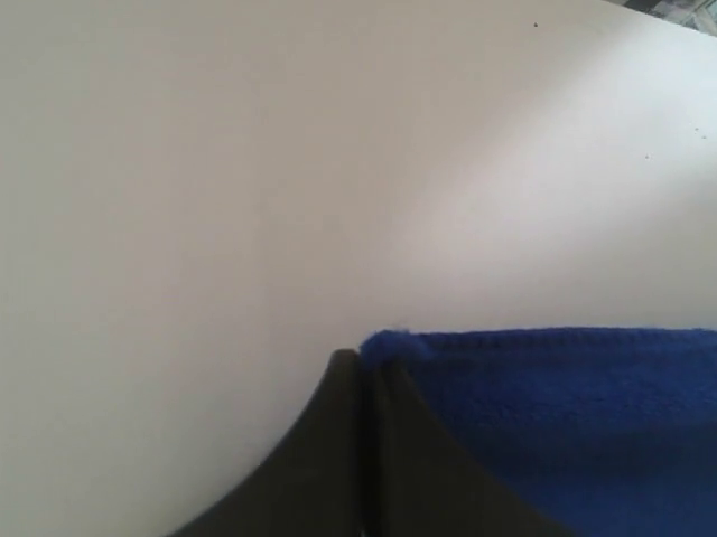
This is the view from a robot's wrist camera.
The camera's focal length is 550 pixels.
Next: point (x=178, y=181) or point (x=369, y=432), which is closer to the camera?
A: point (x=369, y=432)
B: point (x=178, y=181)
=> A: point (x=369, y=432)
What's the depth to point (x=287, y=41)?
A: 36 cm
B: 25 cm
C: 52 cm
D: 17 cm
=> B: 25 cm
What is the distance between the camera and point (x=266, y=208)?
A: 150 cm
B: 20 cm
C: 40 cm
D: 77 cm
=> B: 20 cm
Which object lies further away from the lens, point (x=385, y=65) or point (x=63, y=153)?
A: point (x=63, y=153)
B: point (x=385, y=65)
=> B: point (x=385, y=65)
